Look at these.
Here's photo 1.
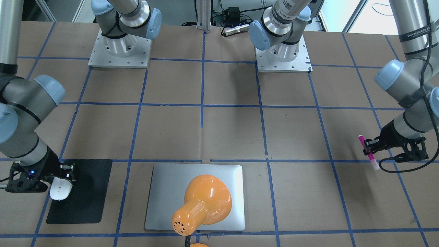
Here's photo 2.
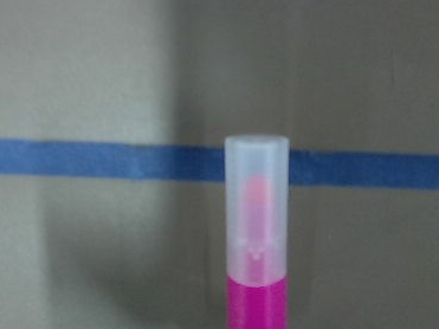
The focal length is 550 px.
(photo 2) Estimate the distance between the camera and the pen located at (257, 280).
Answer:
13.9 centimeters, roughly.
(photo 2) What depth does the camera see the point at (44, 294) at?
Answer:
It's roughly 18.0 centimeters from the lens.
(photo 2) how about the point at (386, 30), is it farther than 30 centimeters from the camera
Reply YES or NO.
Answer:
NO.
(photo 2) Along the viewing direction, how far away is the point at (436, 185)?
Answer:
Its depth is about 17.5 centimeters.
